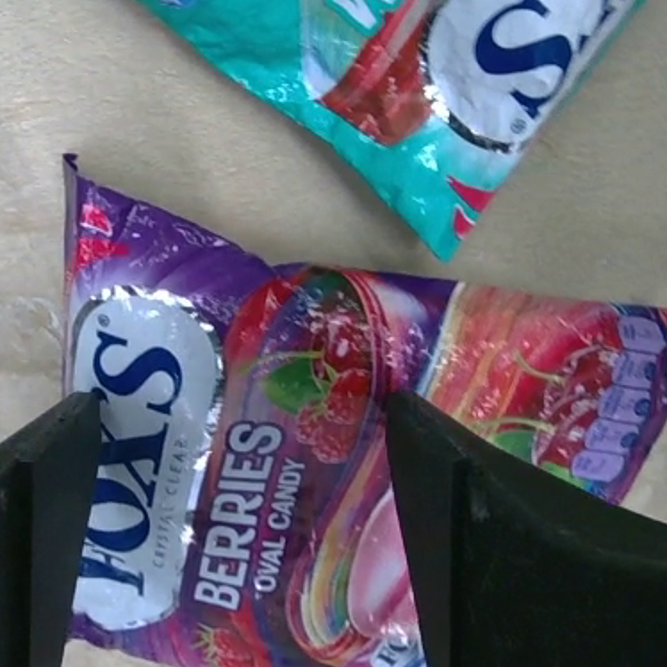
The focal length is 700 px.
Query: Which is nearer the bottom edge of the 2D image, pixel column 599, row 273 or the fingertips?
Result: The fingertips
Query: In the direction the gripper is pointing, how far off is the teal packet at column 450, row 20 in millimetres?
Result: Approx. 38 mm
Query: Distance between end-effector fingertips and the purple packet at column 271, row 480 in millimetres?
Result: Approx. 20 mm
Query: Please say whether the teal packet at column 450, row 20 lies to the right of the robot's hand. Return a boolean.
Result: True
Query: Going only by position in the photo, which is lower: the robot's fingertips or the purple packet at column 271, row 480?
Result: The purple packet at column 271, row 480
